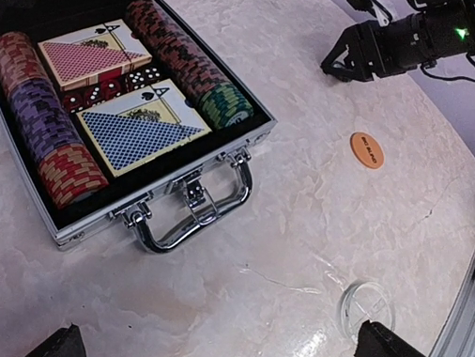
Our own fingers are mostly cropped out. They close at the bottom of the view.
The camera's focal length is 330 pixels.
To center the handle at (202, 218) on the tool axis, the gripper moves 0.4 inches left and 1.7 inches down.
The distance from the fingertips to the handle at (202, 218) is 6.0 inches.
